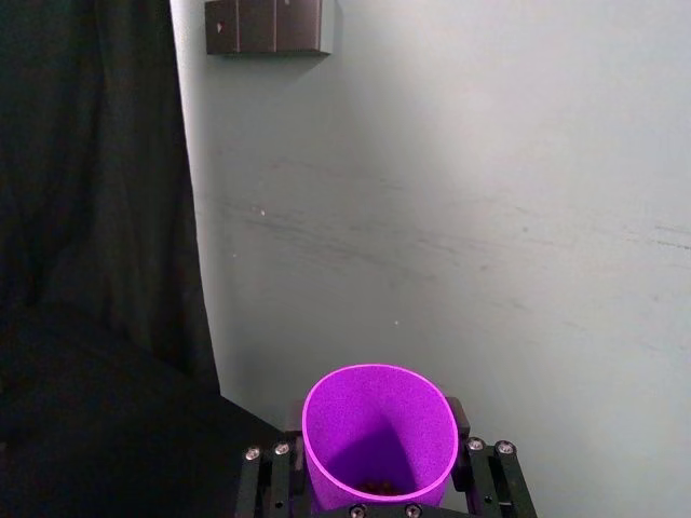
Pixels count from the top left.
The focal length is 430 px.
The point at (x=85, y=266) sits 85 cm from the camera.
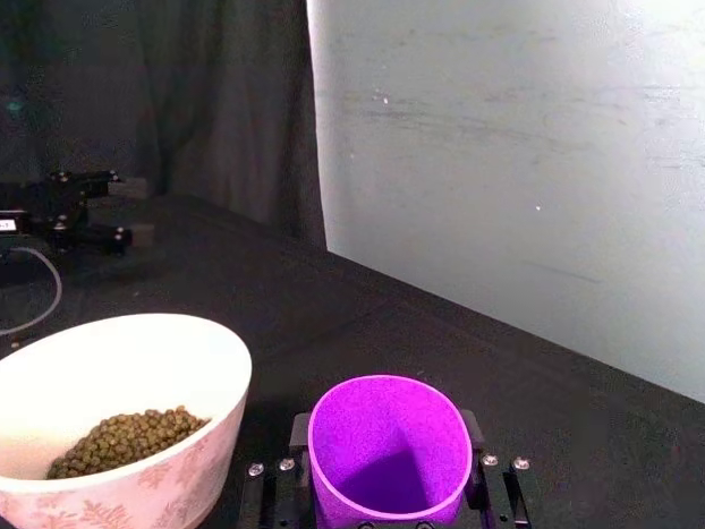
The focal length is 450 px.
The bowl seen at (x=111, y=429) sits 27 cm from the camera.
